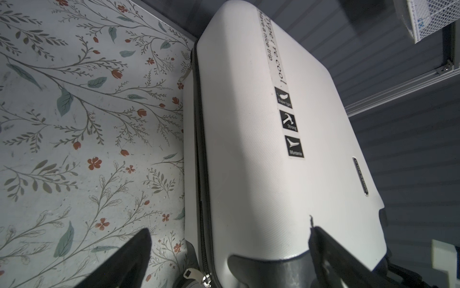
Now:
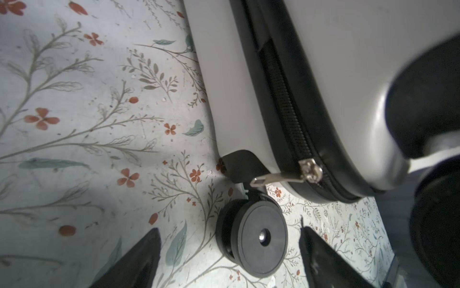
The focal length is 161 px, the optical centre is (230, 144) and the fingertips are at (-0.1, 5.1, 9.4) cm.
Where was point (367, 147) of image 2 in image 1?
[224, 283]
